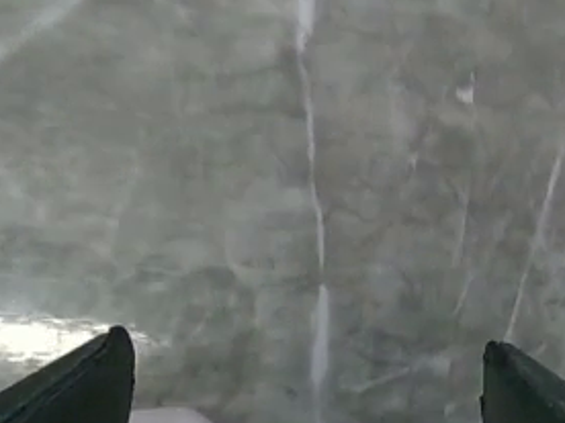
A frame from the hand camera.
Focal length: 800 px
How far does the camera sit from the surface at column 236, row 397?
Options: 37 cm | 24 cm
24 cm

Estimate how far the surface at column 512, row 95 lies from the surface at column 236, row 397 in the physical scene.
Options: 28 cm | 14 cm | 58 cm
14 cm

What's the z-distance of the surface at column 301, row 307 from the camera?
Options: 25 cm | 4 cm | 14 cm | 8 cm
25 cm

